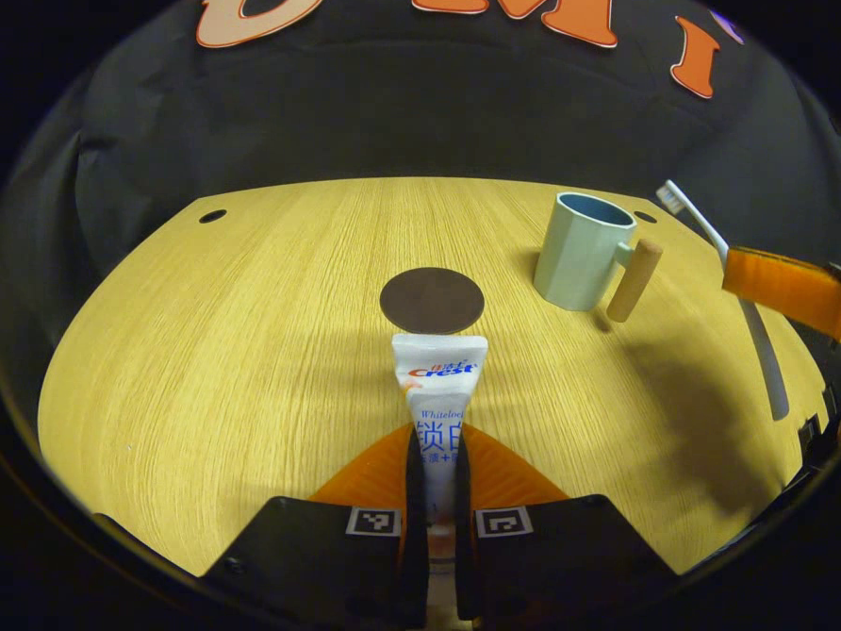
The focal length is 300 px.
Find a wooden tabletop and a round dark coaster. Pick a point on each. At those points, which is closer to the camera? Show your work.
Wooden tabletop: at (227, 348), depth ≈ 19.5 cm
Round dark coaster: at (431, 299), depth ≈ 25.6 cm
Compare the depths: 19.5 < 25.6
Closer: wooden tabletop
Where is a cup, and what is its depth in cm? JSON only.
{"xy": [582, 252], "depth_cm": 22.2}
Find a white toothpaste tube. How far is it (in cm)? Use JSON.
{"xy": [437, 376], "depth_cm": 14.5}
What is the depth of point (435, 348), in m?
0.15
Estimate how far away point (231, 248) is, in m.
0.31
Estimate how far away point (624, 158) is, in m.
0.52
